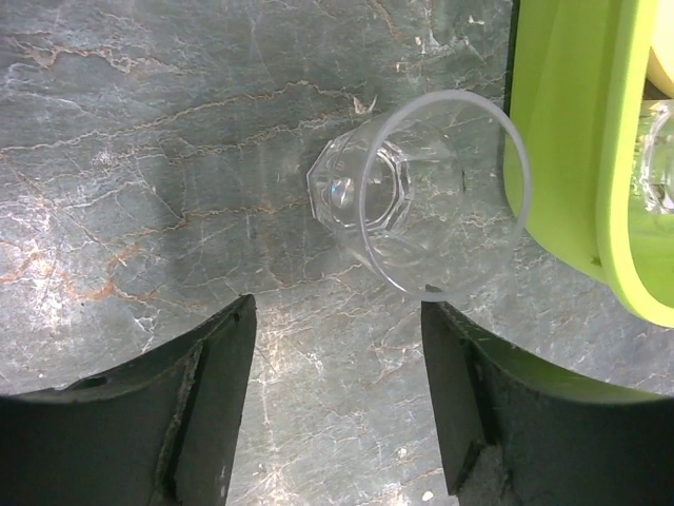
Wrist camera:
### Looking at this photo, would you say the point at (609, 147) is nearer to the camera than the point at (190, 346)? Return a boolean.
False

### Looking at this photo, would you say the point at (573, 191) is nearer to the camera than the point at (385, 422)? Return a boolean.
True

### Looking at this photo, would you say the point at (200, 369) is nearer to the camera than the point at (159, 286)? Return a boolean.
True

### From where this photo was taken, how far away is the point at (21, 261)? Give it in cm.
14.6 centimeters

